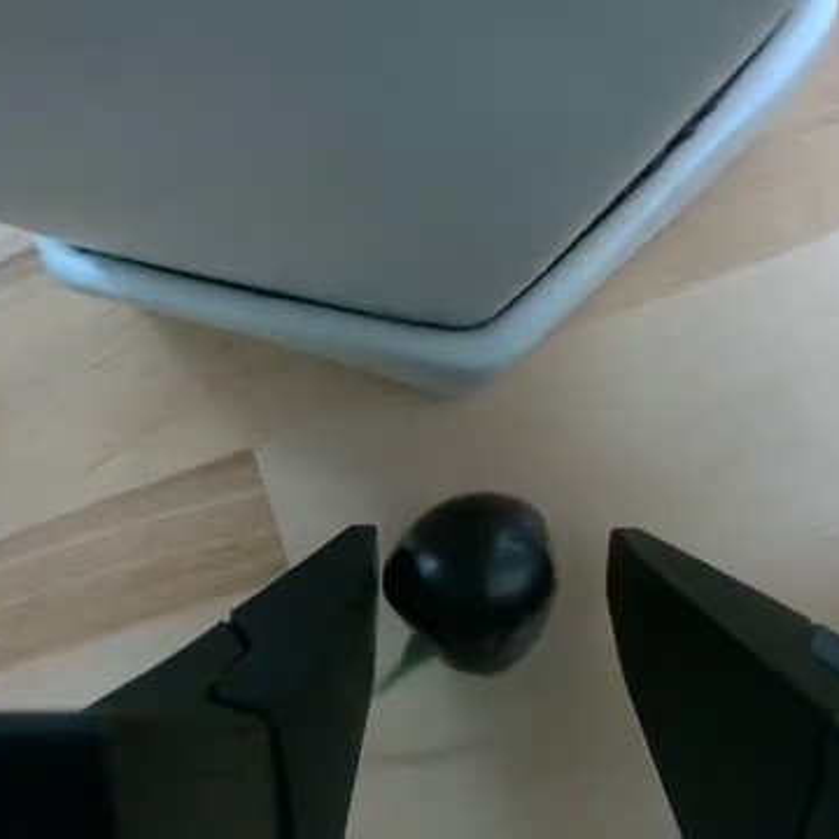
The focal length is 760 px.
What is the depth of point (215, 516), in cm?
13.9
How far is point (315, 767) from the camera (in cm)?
7.1
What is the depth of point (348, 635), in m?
0.082
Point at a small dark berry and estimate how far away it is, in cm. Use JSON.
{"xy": [471, 581], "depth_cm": 10.8}
